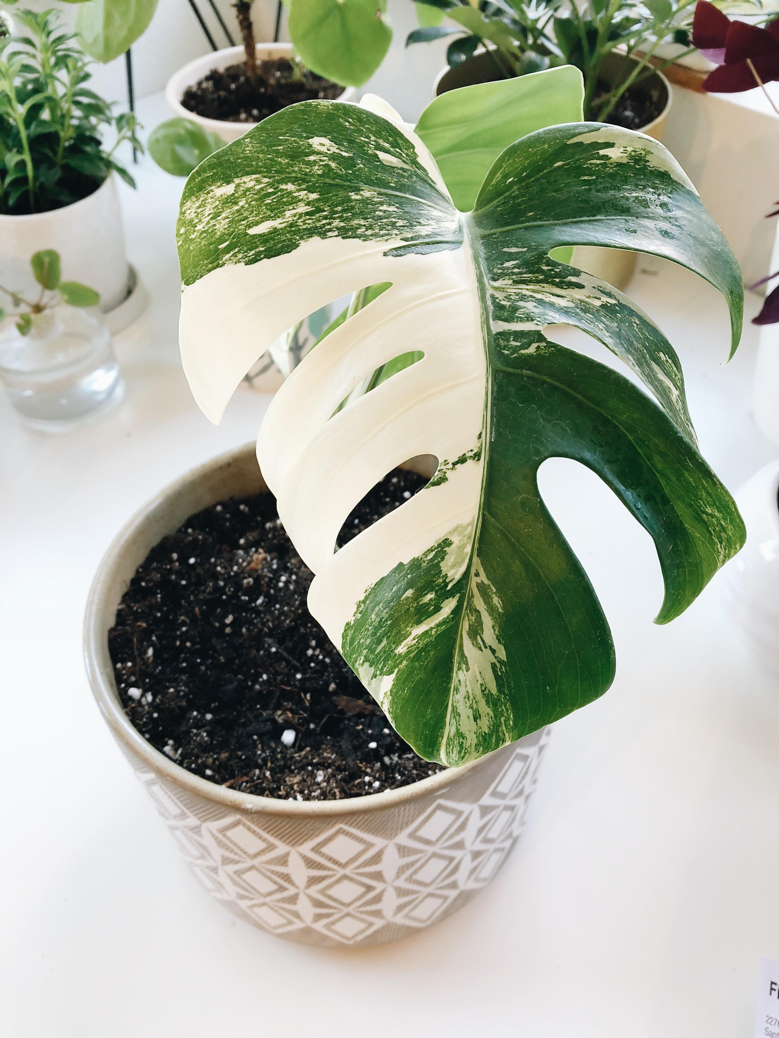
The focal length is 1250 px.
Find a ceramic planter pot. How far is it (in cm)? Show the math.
Position in the image: (313, 840)
Edge pixels: (96, 574), (437, 919)
Size in the image = √((437 - 96)² + (919 - 574)²) = 485 px
Actual size ≈ 17.0 cm
Distance from the camera = focal length × actual size / size in the image = 1250 × 17.0 / 485 = 43.8 cm
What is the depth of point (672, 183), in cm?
34.4
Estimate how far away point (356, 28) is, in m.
0.462
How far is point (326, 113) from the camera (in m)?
0.358
